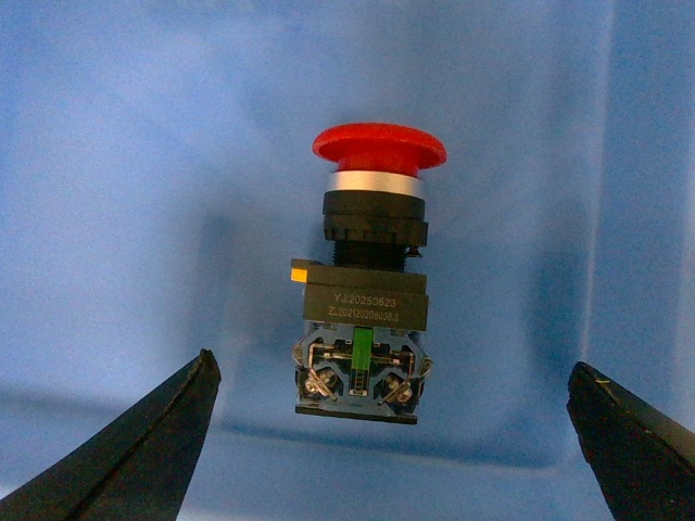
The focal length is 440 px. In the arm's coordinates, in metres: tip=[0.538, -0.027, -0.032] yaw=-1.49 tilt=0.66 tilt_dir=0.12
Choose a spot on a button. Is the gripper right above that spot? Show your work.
Button: at (363, 293)
Where the gripper would land: (382, 355)
Offset right in the image: about -0.005 m
Offset up in the image: about 0.015 m
Image right, in the arm's axes = (cos(yaw), sin(yaw)) = (cos(-1.49), sin(-1.49)) = (0.081, -0.997)
Image up, in the arm's axes = (-sin(yaw), cos(yaw)) = (0.997, 0.081)
Move = offset right * image right + offset up * image up = -0.005 * (0.081, -0.997) + 0.015 * (0.997, 0.081) = (0.015, 0.006) m
New position = tip + move = (0.538, -0.027) + (0.015, 0.006) = (0.553, -0.021) m
Length of the move = sqrt(0.015^2 + 0.006^2) = 0.016 m
Lined up (within 0.02 m)? 0.016 < 0.02, so yes
